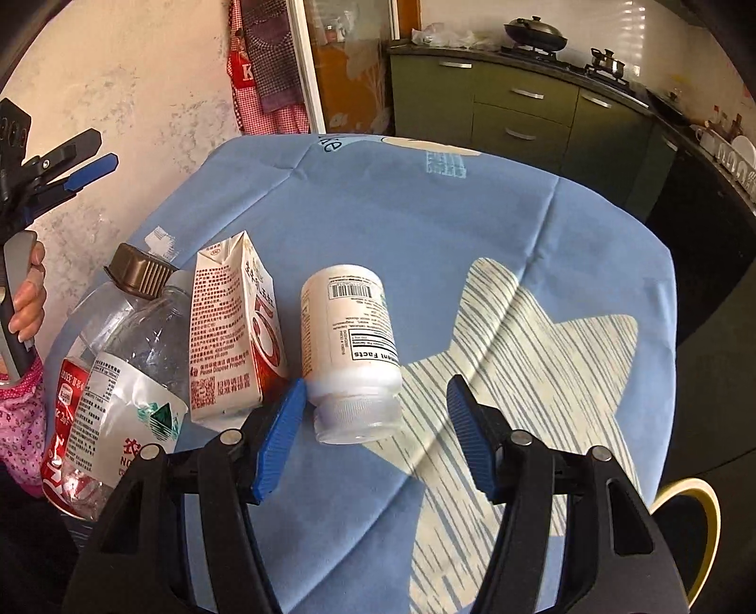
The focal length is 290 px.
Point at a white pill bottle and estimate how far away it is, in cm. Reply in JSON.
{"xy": [349, 349], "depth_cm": 12.4}
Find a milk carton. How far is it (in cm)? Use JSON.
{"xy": [232, 330], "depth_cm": 12.6}
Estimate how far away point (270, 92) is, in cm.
75.4
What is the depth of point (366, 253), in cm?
21.5
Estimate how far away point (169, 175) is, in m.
0.688
